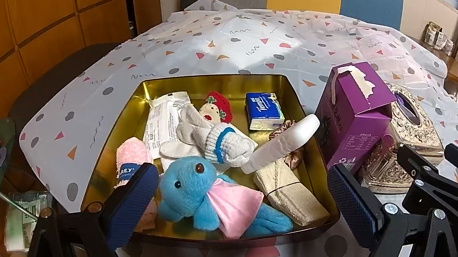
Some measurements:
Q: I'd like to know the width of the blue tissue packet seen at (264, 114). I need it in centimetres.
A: 6
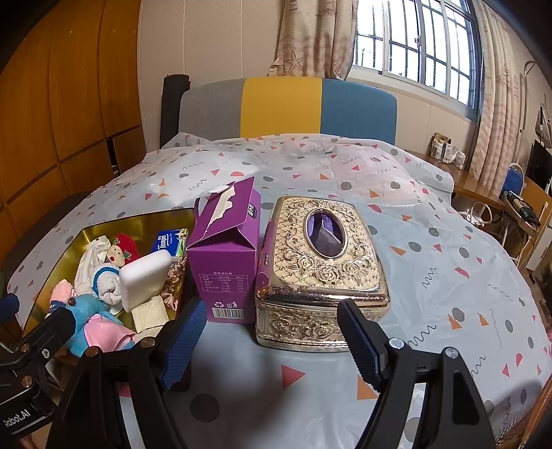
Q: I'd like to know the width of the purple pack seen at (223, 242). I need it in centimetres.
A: 6
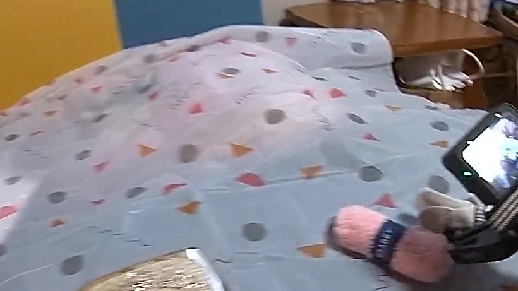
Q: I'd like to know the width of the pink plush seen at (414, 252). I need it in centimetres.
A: 5
